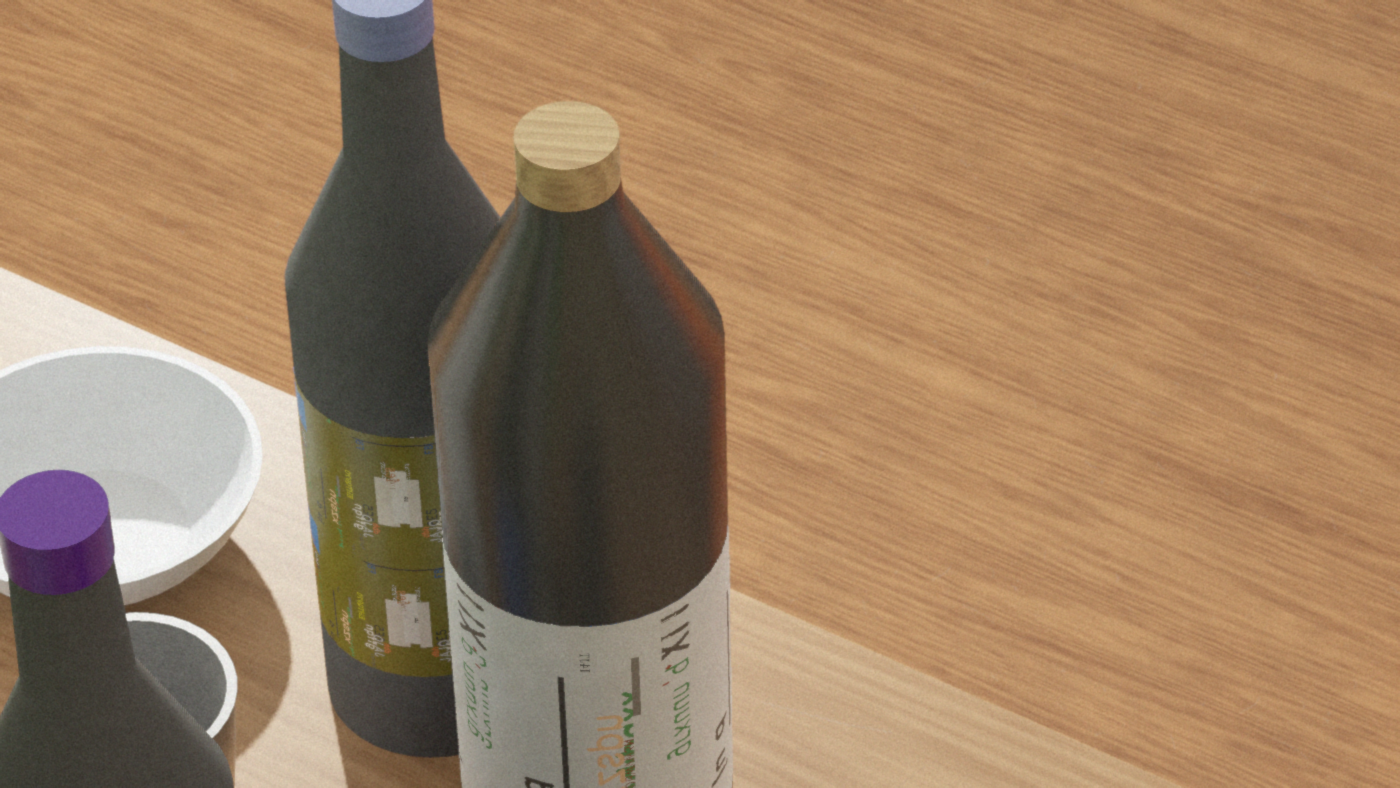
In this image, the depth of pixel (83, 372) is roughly 1.6 m.
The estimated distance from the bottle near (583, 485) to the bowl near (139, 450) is 0.4 m.
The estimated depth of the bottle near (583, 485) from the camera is 1.3 m.
